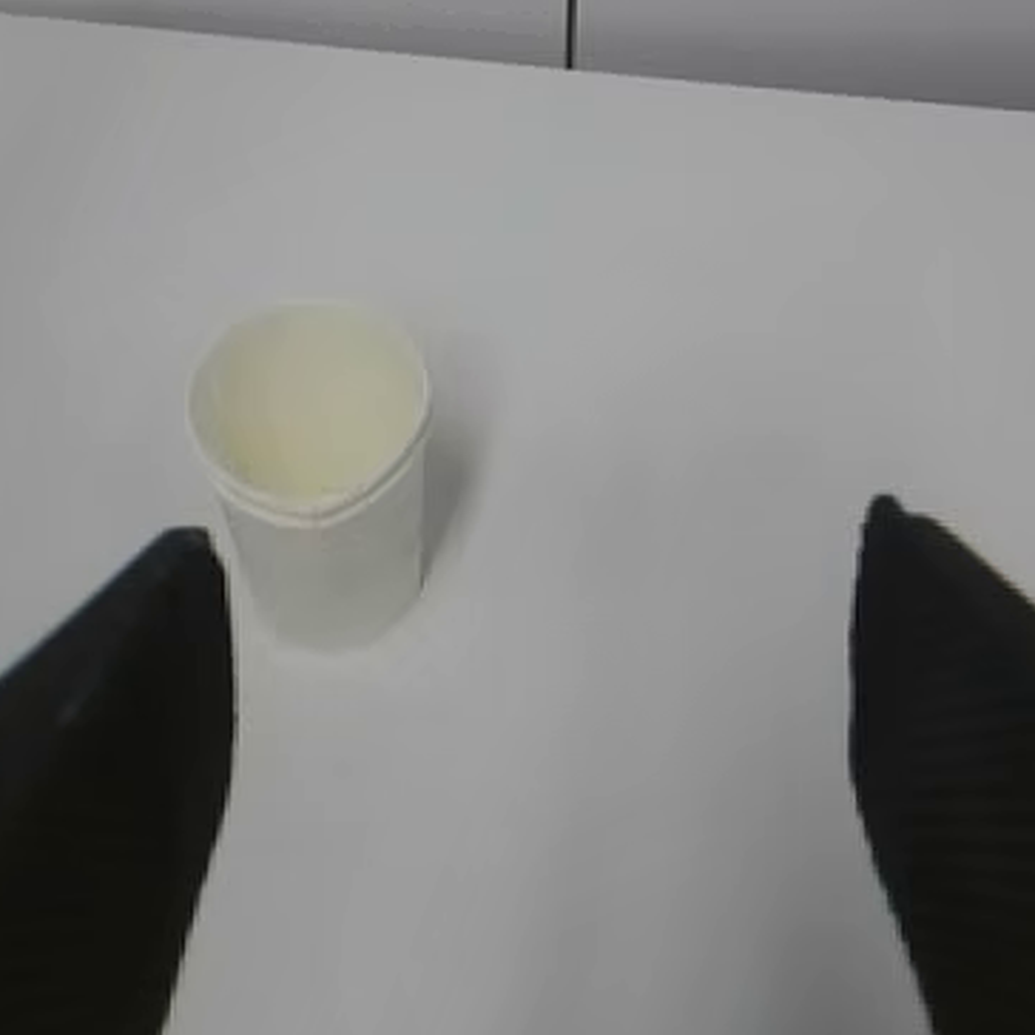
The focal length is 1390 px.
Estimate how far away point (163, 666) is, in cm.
10.5
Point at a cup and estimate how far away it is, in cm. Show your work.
Position in the image: (311, 390)
Edges: (309, 302), (309, 646)
Apparent size = 646 - 302 = 344 px
Real size ≈ 10.4 cm
Distance = focal length * real size / apparent size = 1390 * 10.4 / 344 = 42.0 cm
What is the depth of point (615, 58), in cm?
67.5
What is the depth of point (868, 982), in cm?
36.6
